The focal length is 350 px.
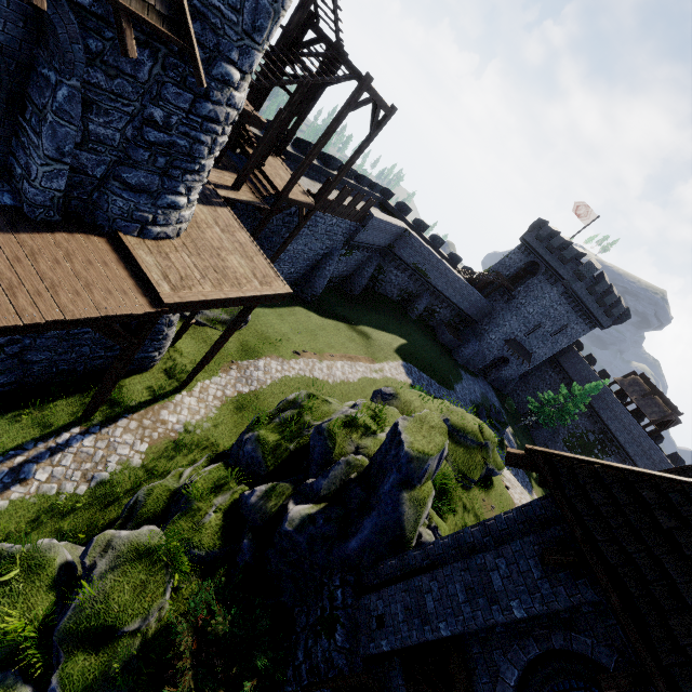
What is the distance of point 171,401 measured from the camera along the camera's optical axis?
13.3 m

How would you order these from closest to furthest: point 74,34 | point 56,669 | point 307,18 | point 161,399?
point 74,34 → point 56,669 → point 161,399 → point 307,18

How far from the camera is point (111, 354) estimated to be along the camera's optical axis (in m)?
11.7

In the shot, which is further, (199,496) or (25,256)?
(199,496)

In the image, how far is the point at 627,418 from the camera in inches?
1534

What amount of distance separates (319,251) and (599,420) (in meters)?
38.6

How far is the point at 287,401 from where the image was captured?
1346 cm

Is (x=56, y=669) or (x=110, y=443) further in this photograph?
(x=110, y=443)

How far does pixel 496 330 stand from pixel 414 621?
38.7 metres

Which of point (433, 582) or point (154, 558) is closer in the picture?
point (433, 582)

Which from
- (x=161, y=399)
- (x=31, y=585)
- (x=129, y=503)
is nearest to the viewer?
(x=31, y=585)

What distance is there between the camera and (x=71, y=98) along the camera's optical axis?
6152 millimetres

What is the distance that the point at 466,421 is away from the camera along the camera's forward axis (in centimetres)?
1722

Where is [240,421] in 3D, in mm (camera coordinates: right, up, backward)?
(-4520, -3222, -14836)

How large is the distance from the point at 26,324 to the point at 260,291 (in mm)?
6046

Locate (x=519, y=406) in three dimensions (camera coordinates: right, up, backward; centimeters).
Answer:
(2486, -860, -4956)

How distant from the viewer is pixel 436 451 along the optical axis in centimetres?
936

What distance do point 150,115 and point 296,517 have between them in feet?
31.1

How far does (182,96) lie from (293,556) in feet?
35.1

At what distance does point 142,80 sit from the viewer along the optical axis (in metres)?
6.74

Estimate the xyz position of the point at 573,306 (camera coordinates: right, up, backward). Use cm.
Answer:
(2570, 446, -3906)

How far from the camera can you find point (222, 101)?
25.9 feet

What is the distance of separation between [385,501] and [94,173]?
1010 centimetres
